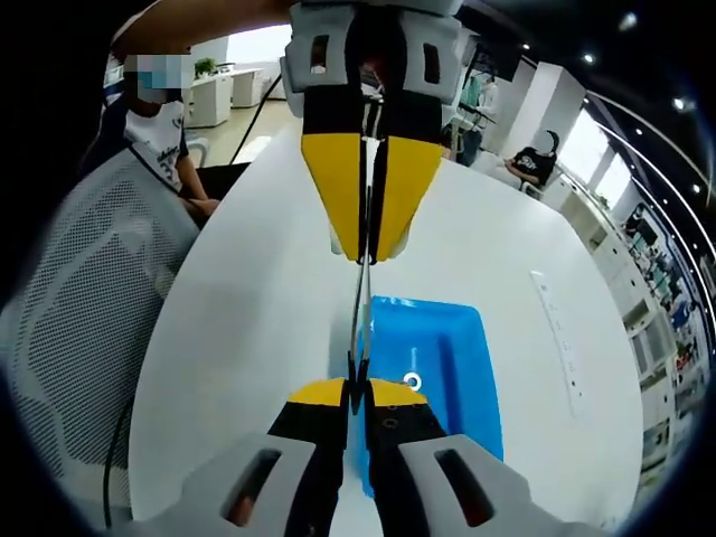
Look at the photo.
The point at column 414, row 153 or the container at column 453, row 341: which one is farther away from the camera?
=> the container at column 453, row 341
